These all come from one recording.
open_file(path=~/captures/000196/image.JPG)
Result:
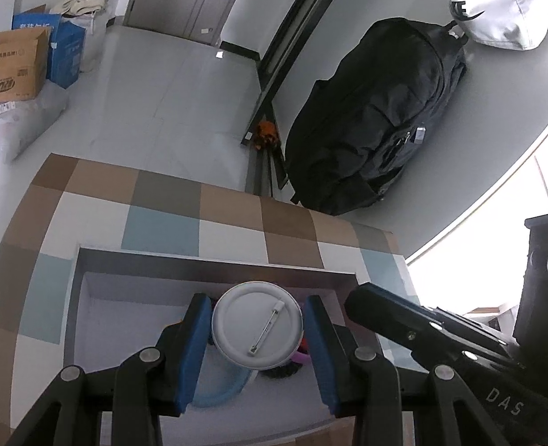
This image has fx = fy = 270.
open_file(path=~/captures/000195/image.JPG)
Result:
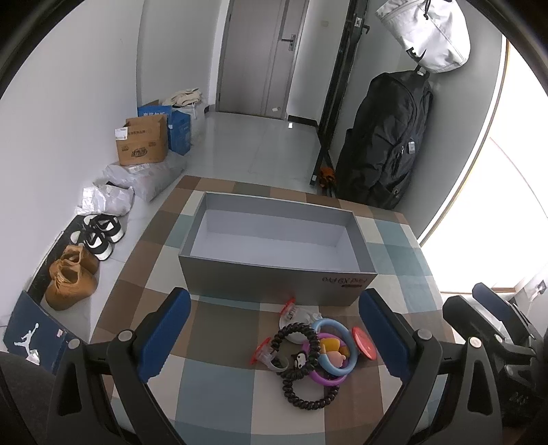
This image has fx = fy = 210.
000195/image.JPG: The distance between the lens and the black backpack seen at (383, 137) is 16.5 inches.
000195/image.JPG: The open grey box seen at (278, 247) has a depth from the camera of 10.5 inches.
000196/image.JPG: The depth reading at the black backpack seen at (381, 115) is 15.6 inches.
